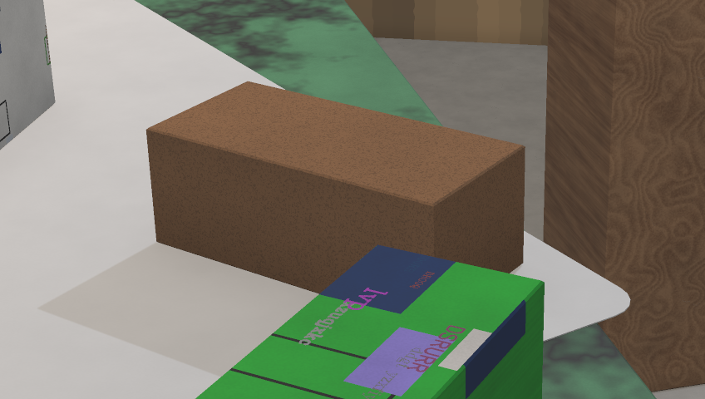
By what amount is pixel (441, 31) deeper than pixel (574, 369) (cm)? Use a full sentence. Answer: Along the optical axis, pixel (441, 31) lies beyond pixel (574, 369) by 292.5 cm.
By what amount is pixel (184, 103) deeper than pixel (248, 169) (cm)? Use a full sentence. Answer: Along the optical axis, pixel (184, 103) lies beyond pixel (248, 169) by 21.6 cm.
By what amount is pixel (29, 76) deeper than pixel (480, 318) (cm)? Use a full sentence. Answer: Along the optical axis, pixel (29, 76) lies beyond pixel (480, 318) by 36.4 cm.
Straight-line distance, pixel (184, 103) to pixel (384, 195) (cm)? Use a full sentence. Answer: The direct distance between pixel (184, 103) and pixel (384, 195) works out to 28.3 cm.
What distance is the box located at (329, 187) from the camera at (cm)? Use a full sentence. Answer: The camera sees the box located at (329, 187) at a depth of 63.8 cm.
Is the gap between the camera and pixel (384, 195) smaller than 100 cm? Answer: yes
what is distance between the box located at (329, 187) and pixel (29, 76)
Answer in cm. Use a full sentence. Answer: The estimated distance from pixel (29, 76) to the box located at (329, 187) is 27.6 cm.
